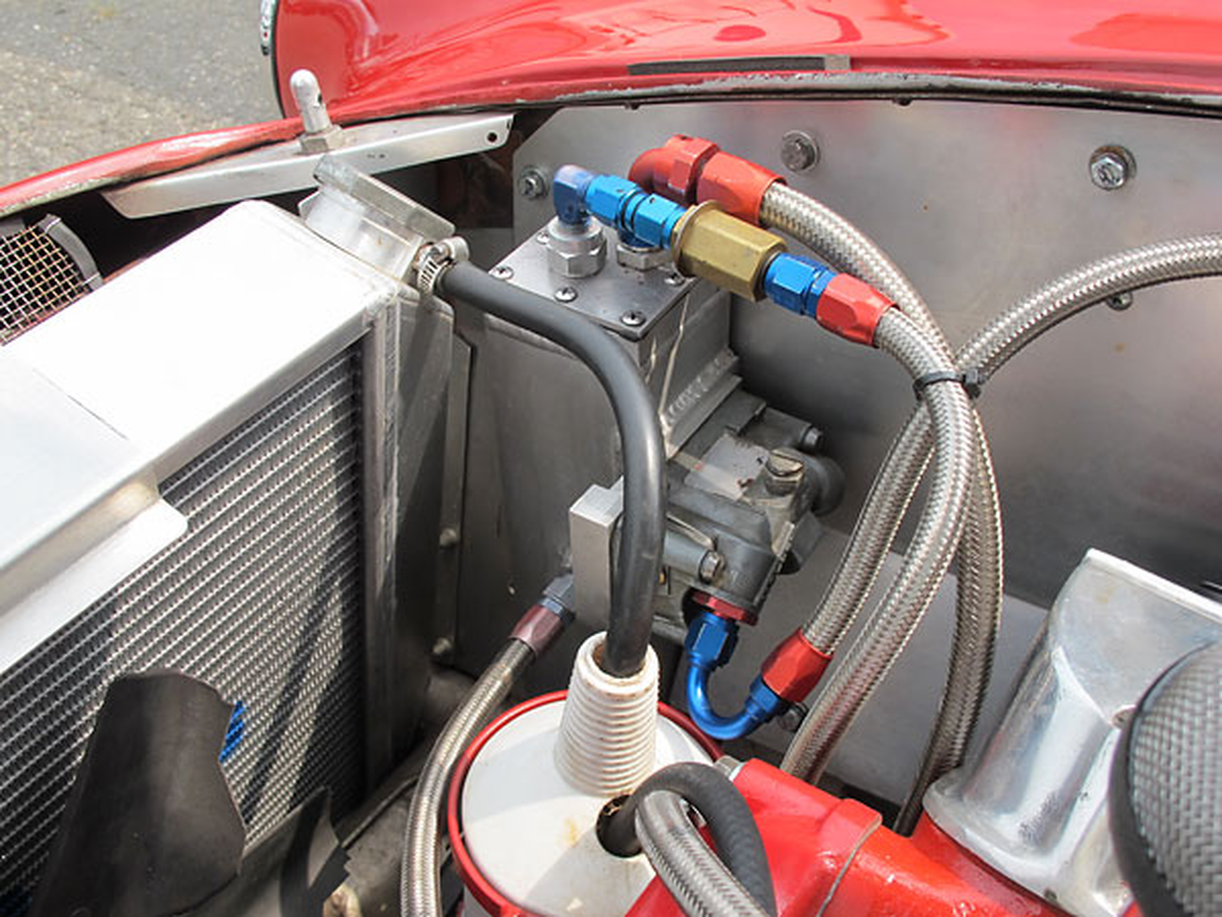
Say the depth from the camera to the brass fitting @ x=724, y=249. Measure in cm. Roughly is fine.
The brass fitting @ x=724, y=249 sits about 72 centimetres away.

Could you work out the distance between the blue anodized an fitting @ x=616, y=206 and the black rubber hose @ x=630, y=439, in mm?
I'd say 127 millimetres.

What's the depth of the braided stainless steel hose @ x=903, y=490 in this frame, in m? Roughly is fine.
Close to 0.70 metres.

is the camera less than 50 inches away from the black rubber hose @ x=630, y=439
yes

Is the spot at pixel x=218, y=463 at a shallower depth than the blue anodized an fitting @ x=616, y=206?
yes

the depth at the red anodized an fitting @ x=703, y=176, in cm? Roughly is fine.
74 centimetres.

